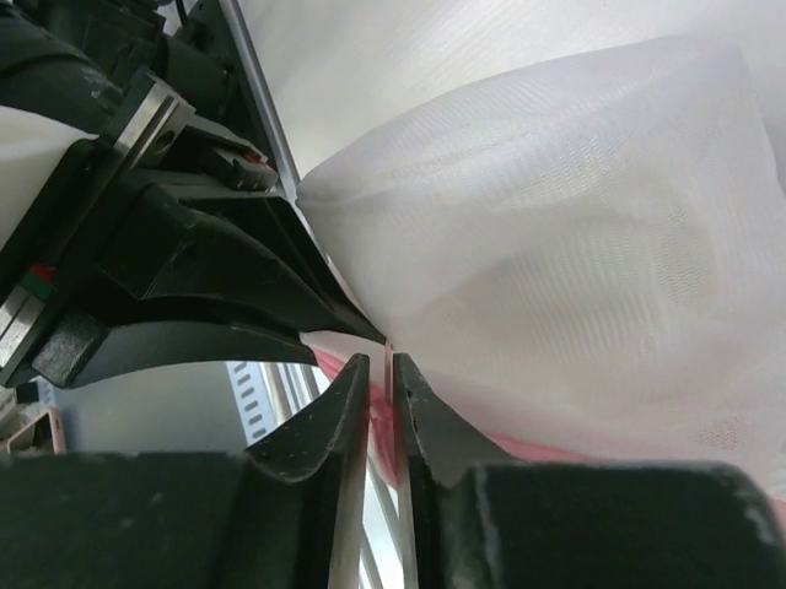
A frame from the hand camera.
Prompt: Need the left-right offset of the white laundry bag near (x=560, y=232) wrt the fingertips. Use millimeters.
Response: Right: 59 millimeters

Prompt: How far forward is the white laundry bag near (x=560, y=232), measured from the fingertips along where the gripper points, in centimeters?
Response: 3.8 centimeters

